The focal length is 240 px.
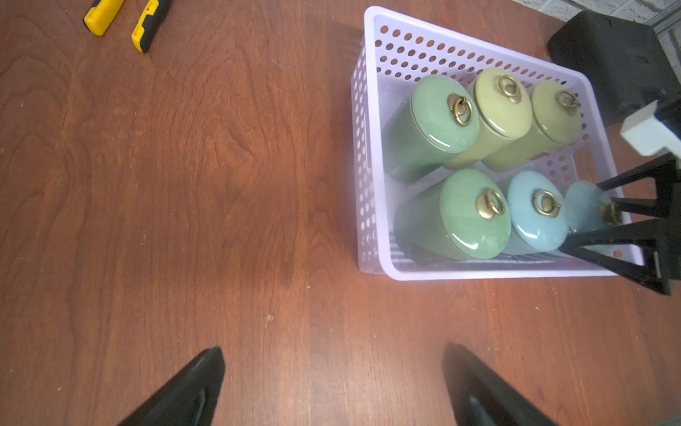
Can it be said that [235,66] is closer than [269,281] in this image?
No

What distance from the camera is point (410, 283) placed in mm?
280

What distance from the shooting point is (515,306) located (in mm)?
315

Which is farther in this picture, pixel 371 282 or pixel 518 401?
pixel 371 282

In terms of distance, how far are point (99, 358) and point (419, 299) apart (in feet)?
0.984

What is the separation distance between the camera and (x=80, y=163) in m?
0.214

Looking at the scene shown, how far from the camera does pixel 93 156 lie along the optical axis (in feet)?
0.714

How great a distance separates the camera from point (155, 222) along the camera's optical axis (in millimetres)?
220

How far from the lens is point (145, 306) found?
0.669ft

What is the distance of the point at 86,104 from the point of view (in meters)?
0.225

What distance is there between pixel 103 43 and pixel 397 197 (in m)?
0.348

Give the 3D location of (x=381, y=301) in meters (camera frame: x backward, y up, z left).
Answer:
(-0.265, -0.088, -0.051)

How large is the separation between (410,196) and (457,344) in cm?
17.2

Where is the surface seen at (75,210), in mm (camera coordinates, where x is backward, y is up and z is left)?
(-205, 5, 225)

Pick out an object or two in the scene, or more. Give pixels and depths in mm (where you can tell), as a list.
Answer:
- tea canister (583, 206): 252 mm
- lavender basket (479, 274)

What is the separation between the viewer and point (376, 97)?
0.220 meters

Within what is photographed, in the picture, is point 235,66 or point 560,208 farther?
point 235,66

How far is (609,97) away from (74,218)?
74.4 cm
